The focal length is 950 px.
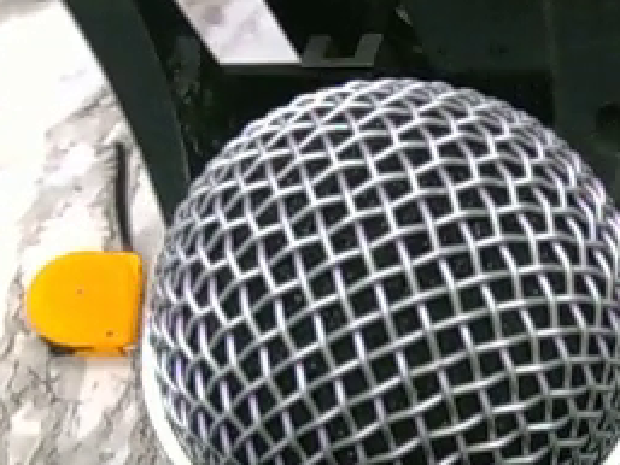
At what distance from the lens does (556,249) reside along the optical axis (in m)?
0.094

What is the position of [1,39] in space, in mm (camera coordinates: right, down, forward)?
(-188, -118, 638)

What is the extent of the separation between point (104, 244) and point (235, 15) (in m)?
0.182

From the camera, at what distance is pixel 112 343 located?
1.685ft

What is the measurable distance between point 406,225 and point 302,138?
0.62 inches

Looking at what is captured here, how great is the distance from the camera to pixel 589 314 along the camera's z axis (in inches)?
3.68

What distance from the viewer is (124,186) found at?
1.910ft

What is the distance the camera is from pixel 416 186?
9.4 cm

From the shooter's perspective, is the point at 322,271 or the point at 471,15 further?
the point at 471,15

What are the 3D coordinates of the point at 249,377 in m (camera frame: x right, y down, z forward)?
(-0.006, 0.014, 0.093)

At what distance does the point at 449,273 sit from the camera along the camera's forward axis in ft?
0.297

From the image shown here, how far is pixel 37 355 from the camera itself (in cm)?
53.1

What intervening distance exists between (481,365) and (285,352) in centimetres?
1.9

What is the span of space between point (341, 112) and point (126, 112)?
0.492ft

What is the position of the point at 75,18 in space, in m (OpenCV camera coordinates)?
(-0.052, -0.048, 0.231)

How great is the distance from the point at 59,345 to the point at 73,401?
3.1cm

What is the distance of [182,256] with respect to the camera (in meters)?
0.104

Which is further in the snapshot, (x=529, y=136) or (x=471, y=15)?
(x=471, y=15)

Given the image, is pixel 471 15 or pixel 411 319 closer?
pixel 411 319

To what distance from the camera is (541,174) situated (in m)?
0.097

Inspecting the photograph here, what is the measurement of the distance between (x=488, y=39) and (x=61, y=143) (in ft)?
1.416
